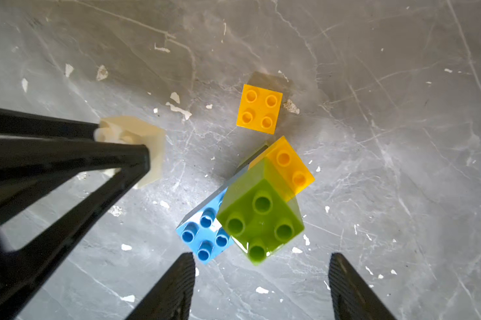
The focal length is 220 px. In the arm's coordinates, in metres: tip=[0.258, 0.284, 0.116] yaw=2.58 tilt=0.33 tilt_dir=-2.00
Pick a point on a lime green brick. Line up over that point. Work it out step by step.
Lime green brick: pixel (262, 221)
Going straight down, the gripper lands at: (260, 252)
Offset right in the picture ~ 0.000 m
Offset up in the picture ~ 0.014 m
Picture right, in the arm's axes = (cos(yaw), sin(yaw)) = (cos(2.58), sin(2.58)) = (-0.846, 0.533)
Picture up, in the arm's axes = (-sin(yaw), cos(yaw)) = (-0.533, -0.846)
Move = offset right * picture right + offset up * picture up = 0.000 * (-0.846, 0.533) + 0.014 * (-0.533, -0.846) = (-0.007, -0.012) m
Target = tip + move = (0.258, 0.284) + (-0.007, -0.012) = (0.251, 0.272) m
Length of the move = sqrt((-0.007)**2 + (-0.012)**2) = 0.014 m
Lined up before moving (within 0.02 m)? 0.014 < 0.02, so yes
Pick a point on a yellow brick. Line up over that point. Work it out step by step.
Yellow brick: pixel (260, 105)
Going straight down, the gripper lands at: (260, 252)
Offset right in the picture ~ -0.005 m
Offset up in the picture ~ 0.064 m
Picture right, in the arm's axes = (cos(yaw), sin(yaw)) = (cos(2.58), sin(2.58)) = (-0.846, 0.533)
Picture up, in the arm's axes = (-sin(yaw), cos(yaw)) = (-0.533, -0.846)
Move = offset right * picture right + offset up * picture up = -0.005 * (-0.846, 0.533) + 0.064 * (-0.533, -0.846) = (-0.030, -0.057) m
Target = tip + move = (0.258, 0.284) + (-0.030, -0.057) = (0.228, 0.227) m
Length of the move = sqrt((-0.030)**2 + (-0.057)**2) = 0.064 m
Lined up before moving (within 0.02 m)? 0.064 >= 0.02, so no
